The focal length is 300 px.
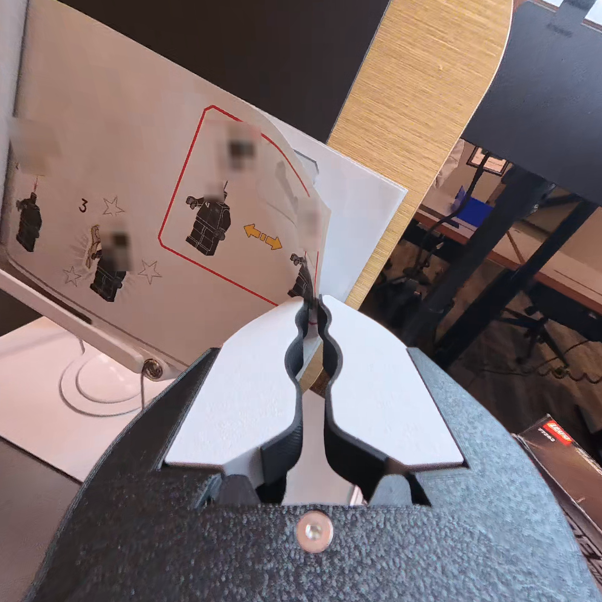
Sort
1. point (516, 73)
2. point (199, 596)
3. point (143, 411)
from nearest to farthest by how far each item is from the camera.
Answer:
point (199, 596) → point (143, 411) → point (516, 73)

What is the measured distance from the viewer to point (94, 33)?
0.138m

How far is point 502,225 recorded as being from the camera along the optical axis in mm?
258

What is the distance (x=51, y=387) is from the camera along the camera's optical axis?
28.6 cm

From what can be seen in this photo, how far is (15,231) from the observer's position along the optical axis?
169 millimetres

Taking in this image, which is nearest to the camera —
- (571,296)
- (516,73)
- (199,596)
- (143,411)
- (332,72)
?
(199,596)

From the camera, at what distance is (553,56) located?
0.598 ft

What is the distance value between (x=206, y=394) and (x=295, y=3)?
14.8cm

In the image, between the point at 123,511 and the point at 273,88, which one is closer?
the point at 123,511

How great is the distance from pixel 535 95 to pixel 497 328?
2649 mm

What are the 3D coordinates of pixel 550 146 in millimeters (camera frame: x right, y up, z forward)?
(162, 99, 195)

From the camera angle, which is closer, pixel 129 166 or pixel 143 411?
pixel 143 411

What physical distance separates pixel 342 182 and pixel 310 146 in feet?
0.062

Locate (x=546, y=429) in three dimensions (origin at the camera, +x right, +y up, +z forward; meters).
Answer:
(0.212, -0.111, 0.245)

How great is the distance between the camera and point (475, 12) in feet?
0.369

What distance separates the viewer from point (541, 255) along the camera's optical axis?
39.73 inches

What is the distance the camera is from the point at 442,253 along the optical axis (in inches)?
51.07

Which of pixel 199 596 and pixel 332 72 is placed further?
pixel 332 72

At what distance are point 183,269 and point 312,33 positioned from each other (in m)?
0.110

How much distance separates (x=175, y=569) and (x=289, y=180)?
12.0 cm

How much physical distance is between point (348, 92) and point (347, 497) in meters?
0.330

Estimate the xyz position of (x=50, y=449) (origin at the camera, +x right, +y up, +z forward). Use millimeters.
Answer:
(-201, -121, 248)

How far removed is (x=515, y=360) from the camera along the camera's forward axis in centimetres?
208.3
